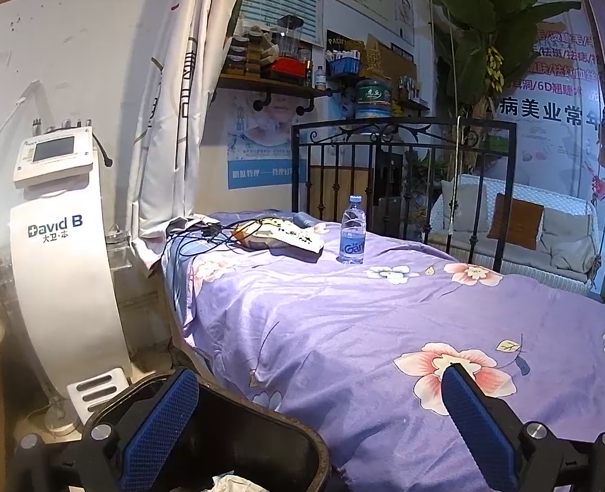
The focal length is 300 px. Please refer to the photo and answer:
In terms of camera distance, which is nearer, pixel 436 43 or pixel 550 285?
pixel 550 285

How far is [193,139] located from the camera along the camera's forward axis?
1043 millimetres

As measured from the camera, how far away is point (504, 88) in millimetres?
1812

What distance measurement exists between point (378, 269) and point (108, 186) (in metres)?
1.195

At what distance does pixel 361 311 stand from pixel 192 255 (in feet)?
1.719

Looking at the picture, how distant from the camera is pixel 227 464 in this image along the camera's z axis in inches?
15.37

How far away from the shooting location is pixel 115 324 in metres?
0.845

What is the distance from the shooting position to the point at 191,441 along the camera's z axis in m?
0.402

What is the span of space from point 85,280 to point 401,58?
2.806m

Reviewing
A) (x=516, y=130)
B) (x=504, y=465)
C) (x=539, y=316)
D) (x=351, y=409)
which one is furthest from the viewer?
(x=516, y=130)

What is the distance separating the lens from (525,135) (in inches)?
79.73

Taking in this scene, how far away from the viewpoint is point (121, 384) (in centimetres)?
88.9

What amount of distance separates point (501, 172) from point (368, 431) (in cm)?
275.8

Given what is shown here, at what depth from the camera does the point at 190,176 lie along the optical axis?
109.4 cm

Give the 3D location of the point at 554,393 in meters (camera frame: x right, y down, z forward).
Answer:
(0.322, 0.178, 0.251)

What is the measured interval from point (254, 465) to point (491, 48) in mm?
2640

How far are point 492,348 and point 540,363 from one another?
0.284 ft

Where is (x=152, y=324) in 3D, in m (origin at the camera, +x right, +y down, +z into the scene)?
(-0.792, 0.389, 1.419)

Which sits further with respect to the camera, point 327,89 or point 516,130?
point 327,89

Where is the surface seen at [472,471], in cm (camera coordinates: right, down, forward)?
(15.7, 20.5, 18.9)

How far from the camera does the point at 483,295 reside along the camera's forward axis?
1.839 feet

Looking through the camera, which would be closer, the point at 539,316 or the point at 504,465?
the point at 504,465

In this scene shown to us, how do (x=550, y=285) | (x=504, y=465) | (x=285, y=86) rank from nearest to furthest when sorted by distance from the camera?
(x=504, y=465)
(x=550, y=285)
(x=285, y=86)
